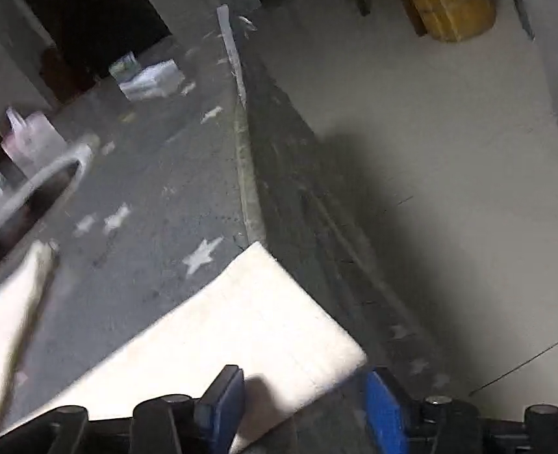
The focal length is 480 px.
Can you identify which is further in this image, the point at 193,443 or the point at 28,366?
the point at 28,366

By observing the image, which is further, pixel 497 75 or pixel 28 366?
pixel 497 75

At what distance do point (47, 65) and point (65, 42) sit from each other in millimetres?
569

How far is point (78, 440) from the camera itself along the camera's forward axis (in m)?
0.075

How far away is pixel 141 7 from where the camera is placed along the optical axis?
4.440m

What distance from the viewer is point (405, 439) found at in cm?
9.3

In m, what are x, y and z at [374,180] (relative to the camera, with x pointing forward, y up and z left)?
(1.506, 0.149, -0.301)

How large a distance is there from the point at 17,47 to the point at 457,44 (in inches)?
145.15

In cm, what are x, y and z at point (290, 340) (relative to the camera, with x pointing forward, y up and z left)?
(16.8, -4.0, -0.4)

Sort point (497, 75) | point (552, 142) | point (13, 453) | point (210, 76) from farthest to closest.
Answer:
1. point (497, 75)
2. point (552, 142)
3. point (210, 76)
4. point (13, 453)

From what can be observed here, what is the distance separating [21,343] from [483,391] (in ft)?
2.618

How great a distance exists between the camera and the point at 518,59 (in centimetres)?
173.4

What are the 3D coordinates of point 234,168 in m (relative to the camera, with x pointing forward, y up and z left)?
(0.357, 0.043, 0.033)

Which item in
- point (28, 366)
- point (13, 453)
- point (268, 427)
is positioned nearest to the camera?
point (13, 453)

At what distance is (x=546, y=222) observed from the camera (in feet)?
3.425

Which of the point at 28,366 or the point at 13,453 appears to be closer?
the point at 13,453

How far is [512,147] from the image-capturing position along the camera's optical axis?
52.47 inches

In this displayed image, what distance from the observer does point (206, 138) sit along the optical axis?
17.47 inches

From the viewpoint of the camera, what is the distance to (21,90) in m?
3.852

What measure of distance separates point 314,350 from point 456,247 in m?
1.050

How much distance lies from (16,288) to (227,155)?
207 millimetres

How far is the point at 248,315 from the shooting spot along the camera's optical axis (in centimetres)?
18.7

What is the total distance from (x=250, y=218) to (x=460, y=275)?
2.907ft
